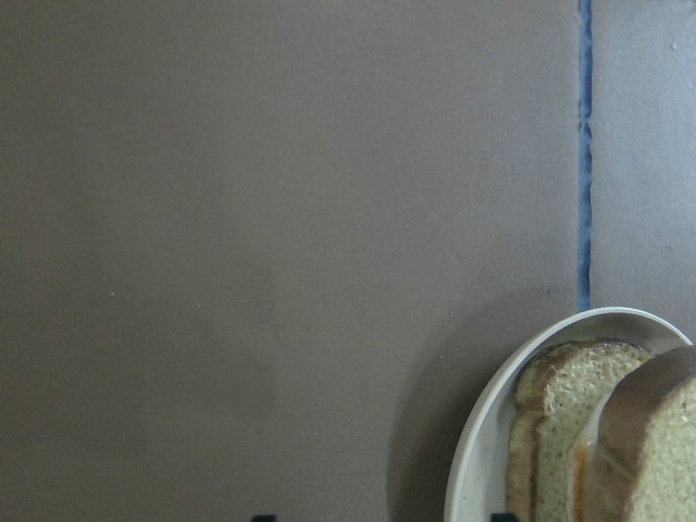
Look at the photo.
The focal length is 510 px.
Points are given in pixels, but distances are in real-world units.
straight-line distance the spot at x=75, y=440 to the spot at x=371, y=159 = 16.8 cm
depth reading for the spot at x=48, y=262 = 18.4 cm
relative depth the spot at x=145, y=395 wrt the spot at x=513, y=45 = -7.8 cm
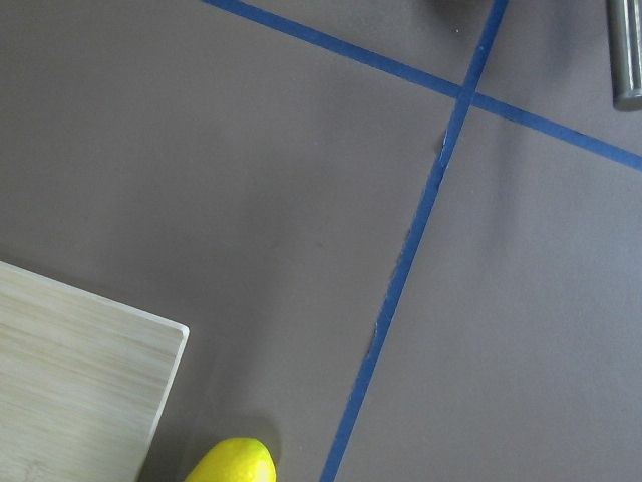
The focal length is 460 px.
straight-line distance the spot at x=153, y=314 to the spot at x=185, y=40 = 19.6 cm
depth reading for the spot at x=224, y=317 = 33.2 cm
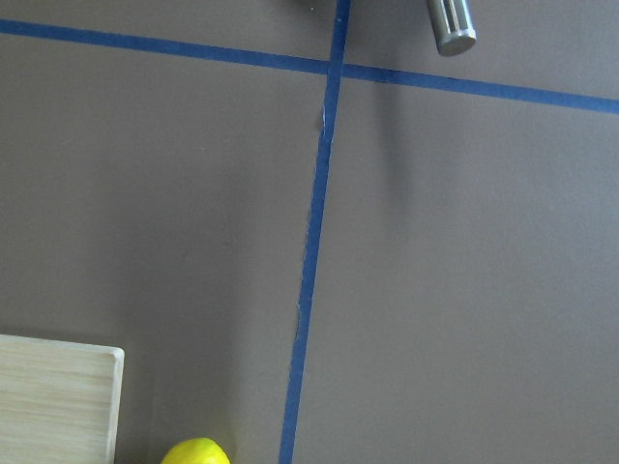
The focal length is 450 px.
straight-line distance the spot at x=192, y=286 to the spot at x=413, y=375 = 17.9 cm
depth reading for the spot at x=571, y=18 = 33.8 cm
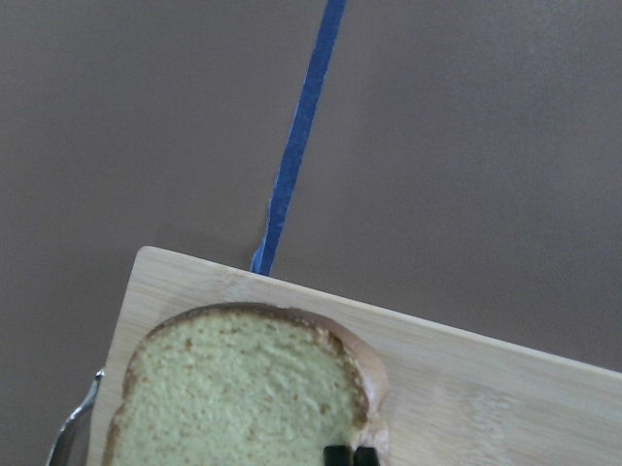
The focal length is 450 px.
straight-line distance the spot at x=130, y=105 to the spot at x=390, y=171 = 14.4 cm
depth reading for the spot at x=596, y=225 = 17.8 cm
